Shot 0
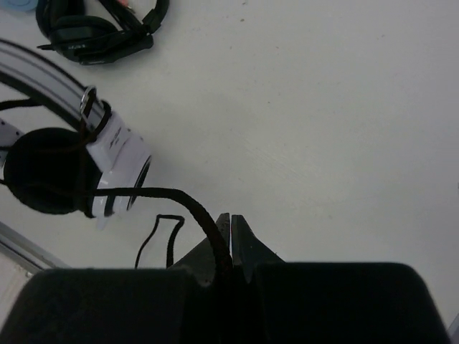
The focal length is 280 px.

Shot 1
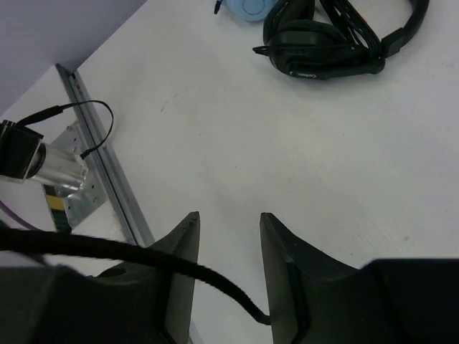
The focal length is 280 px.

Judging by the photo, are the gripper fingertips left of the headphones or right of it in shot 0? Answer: Right.
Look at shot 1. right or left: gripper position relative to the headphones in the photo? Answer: Left.
